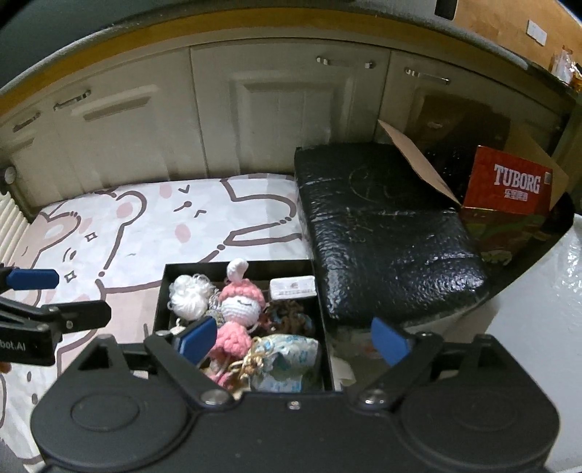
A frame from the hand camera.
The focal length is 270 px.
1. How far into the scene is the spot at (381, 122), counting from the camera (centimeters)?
approximately 45.6 centimeters
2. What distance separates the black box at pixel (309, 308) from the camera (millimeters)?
approximately 316 millimeters
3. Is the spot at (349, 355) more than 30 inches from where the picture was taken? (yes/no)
no
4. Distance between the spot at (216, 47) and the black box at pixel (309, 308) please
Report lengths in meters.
approximately 0.436 meters
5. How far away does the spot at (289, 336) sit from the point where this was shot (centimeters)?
approximately 26.5 centimeters
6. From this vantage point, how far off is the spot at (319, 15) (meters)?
approximately 0.299 meters
